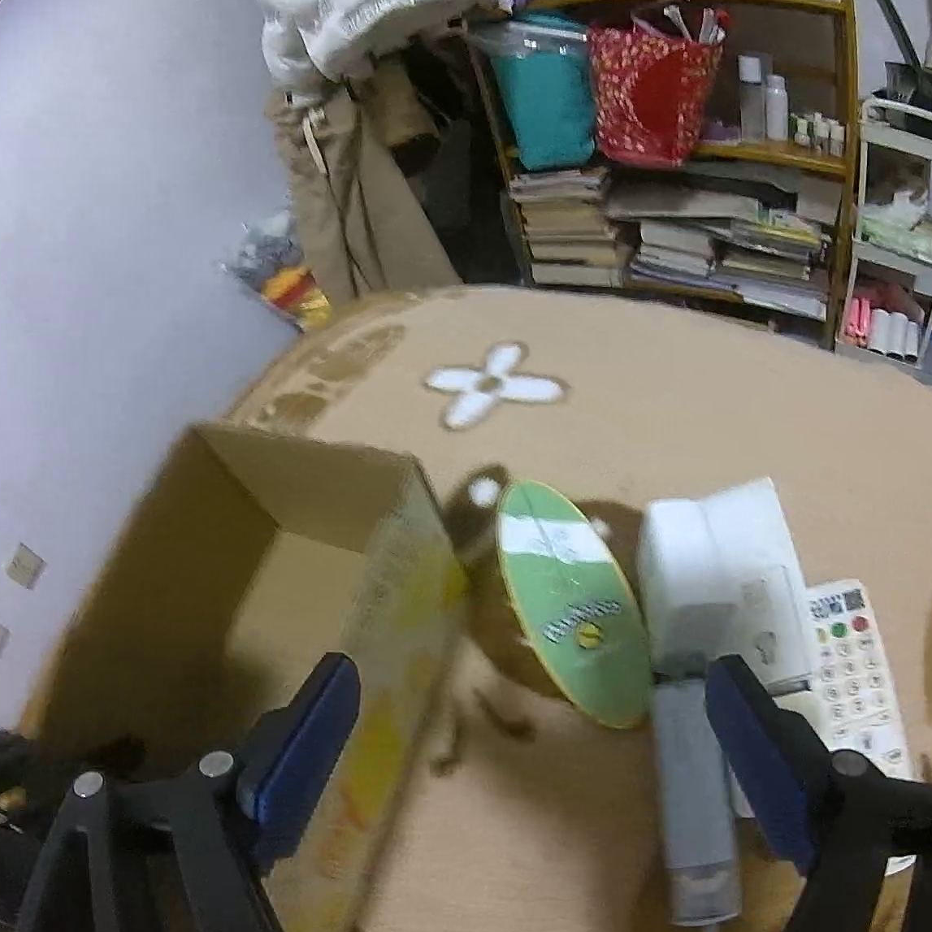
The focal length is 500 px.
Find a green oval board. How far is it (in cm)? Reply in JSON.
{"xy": [571, 612], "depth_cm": 23.9}
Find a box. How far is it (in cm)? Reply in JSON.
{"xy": [226, 555], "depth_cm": 25.3}
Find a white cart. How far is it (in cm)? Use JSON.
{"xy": [904, 230], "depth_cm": 57.2}
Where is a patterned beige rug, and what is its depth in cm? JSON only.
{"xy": [697, 409], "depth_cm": 30.4}
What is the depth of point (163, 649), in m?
0.211
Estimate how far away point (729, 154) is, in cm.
64.6
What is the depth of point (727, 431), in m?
0.290
